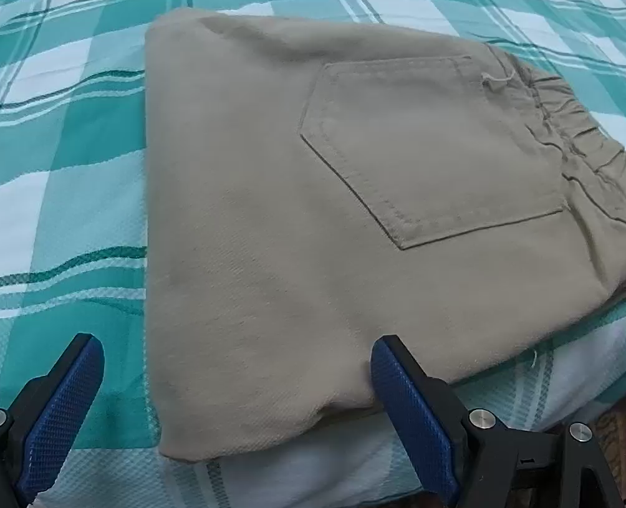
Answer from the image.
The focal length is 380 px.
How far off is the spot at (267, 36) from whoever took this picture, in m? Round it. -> 0.18 meters.
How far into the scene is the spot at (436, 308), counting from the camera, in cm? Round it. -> 13 centimeters.
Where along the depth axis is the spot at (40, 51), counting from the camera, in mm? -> 258 millimeters.
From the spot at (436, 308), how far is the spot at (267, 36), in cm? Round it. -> 16 centimeters.
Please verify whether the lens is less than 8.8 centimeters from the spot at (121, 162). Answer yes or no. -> No.
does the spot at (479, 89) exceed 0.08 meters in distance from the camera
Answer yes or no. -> Yes.
